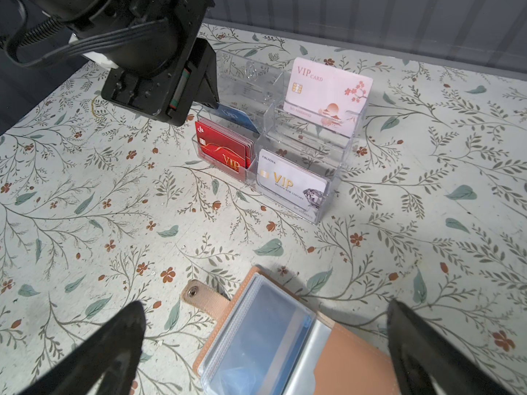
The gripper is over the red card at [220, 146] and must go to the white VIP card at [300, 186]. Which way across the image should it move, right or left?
right
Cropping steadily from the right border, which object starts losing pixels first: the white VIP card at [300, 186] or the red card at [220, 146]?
the white VIP card
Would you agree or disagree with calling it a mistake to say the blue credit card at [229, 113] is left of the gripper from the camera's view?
disagree
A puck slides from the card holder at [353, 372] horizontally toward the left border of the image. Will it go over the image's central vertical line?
yes
